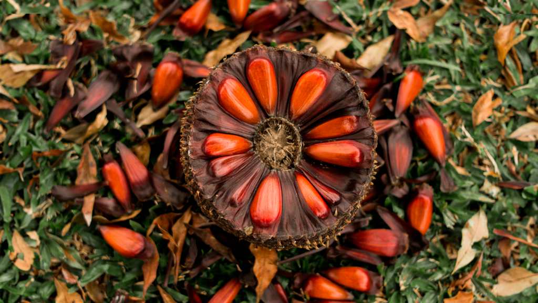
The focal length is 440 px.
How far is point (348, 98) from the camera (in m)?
0.331
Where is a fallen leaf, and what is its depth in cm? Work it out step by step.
Position in the image: (86, 178)
Opposite edges: (86, 143), (89, 224)
Apparent size = √((89 − 86)² + (224 − 143)²) = 81 px
Real size ≈ 7.4 cm
Depth = focal length × real size / apparent size = 440 × 7.4 / 81 = 40.2 cm
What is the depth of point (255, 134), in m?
0.335
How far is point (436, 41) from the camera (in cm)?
44.0
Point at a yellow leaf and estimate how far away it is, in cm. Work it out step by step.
Position in the image: (471, 238)
Opposite edges: (453, 273), (483, 210)
Apparent size = √((483 − 453)² + (273 − 210)²) = 70 px
Real size ≈ 6.7 cm
Depth = focal length × real size / apparent size = 440 × 6.7 / 70 = 42.1 cm
